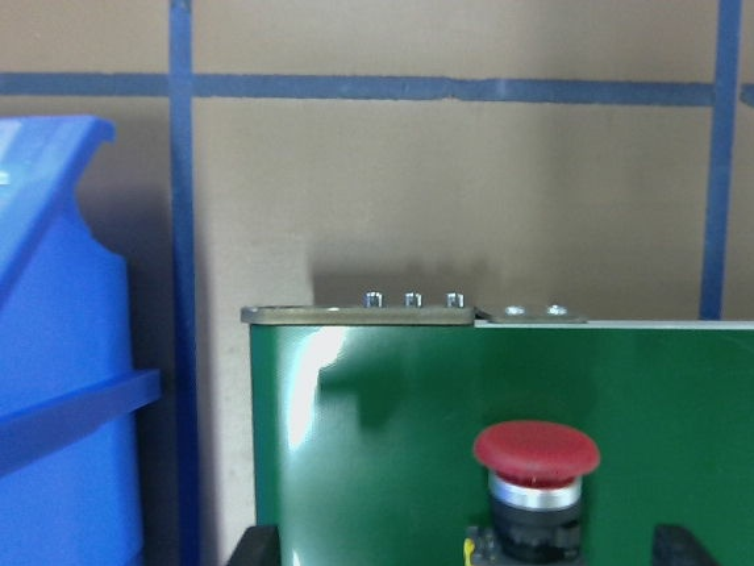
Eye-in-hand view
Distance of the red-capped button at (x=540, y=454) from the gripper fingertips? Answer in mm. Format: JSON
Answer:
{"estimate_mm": 55}
